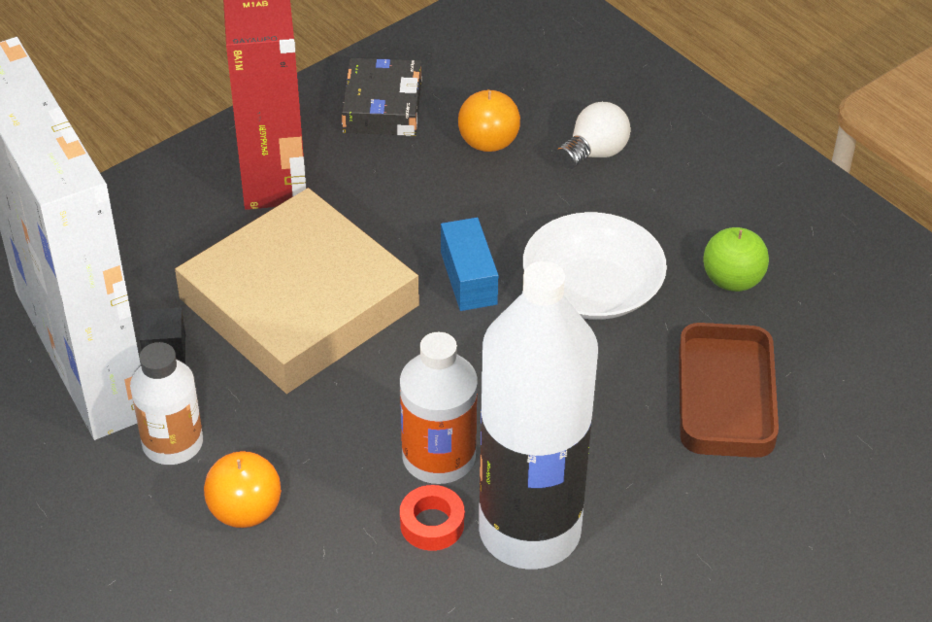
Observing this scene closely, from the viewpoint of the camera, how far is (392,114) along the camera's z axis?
187.7 centimetres

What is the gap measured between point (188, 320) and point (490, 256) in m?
0.291

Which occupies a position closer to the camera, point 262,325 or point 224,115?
point 262,325

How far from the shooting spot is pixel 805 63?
3.321m

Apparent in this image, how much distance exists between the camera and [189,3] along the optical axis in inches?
134.84

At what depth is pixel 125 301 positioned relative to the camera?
152.5cm

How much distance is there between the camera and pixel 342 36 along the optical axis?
3.363m

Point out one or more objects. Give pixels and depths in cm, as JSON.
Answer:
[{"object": "box", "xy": [64, 247], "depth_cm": 144.9}, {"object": "bottle", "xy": [439, 412], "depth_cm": 152.1}]

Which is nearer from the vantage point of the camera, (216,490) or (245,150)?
(216,490)

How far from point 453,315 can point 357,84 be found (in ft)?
1.042

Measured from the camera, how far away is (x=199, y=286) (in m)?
1.692

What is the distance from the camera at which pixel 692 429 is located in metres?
1.633

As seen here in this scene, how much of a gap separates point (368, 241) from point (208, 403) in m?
0.221

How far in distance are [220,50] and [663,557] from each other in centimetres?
201.3

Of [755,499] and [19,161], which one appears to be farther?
[755,499]

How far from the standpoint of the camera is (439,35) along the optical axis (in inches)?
79.08

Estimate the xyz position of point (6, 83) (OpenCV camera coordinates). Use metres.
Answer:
(-0.379, -0.188, 1.505)

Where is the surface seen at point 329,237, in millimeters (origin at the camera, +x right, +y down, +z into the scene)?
(-130, -70, 1736)
